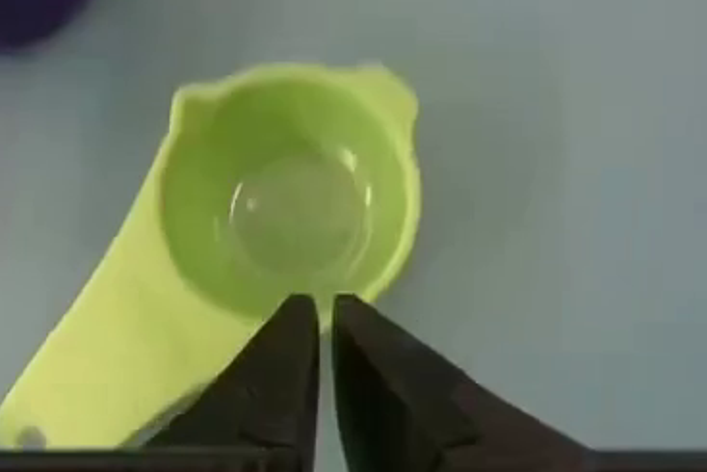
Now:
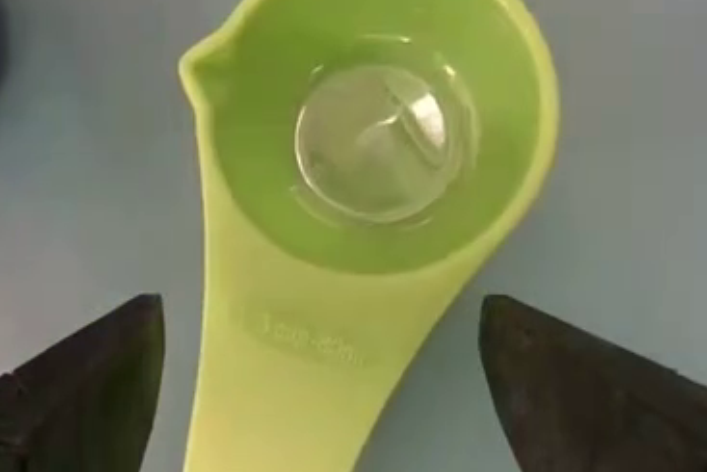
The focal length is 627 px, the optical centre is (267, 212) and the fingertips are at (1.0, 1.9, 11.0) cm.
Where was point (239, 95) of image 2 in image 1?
[210, 136]
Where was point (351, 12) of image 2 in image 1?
[323, 122]
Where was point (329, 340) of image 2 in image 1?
[161, 333]
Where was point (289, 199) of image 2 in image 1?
[208, 221]
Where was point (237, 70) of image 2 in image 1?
[216, 119]
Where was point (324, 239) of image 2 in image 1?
[208, 260]
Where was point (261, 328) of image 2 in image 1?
[128, 298]
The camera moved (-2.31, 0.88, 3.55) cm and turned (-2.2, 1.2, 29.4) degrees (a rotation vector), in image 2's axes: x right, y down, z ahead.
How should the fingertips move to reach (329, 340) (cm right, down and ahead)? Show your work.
Match in image 1: (161, 333)
Lens distortion: small
Corrected for the turn = (161, 333) rotated by (2.2, -1.2, -29.4) degrees = (216, 349)
Disparity in x = 216 − 329 = -113 px
Pixels from centre = 216 − 267 = -51 px
Depth = (focal length × move right − pixels from centre × move ahead) ÷ disparity = (627 × (-2.31) − (-51) × 3.55) ÷ (-113) = (-1448.37 − (-181.05)) ÷ (-113) = -1267.32 ÷ (-113) = 11.2 cm
Right of the camera = (x − centre x) × depth ÷ focal length = (329 − 267) × 11.2 ÷ 627 = 1.1 cm
Down from the camera = (y − centre y) × depth ÷ focal length = (340 − 212) × 11.2 ÷ 627 = 2.3 cm
Offset = (right, down, depth) − fingertips = (1.1, 2.3, 11.2) − (1.0, 1.9, 11.0) = (0.1, 0.4, 0.2) cm
Between the fingers? yes
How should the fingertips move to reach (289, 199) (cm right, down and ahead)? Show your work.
Match in image 1: (208, 221)
Lens distortion: small
Corrected for the turn = (208, 221) rotated by (2.2, -1.2, -29.4) degrees = (201, 229)
Disparity in x = 201 − 289 = -88 px
Pixels from centre = 201 − 267 = -66 px
Depth = (focal length × move right − pixels from centre × move ahead) ÷ disparity = (627 × (-2.31) − (-66) × 3.55) ÷ (-88) = (-1448.37 − (-234.3)) ÷ (-88) = -1214.07 ÷ (-88) = 13.8 cm
Right of the camera = (x − centre x) × depth ÷ focal length = (289 − 267) × 13.8 ÷ 627 = 0.5 cm
Down from the camera = (y − centre y) × depth ÷ focal length = (199 − 212) × 13.8 ÷ 627 = -0.3 cm
Offset = (right, down, depth) − fingertips = (0.5, -0.3, 13.8) − (1.0, 1.9, 11.0) = (-0.5, -2.2, 2.8) cm
Between the fingers? no
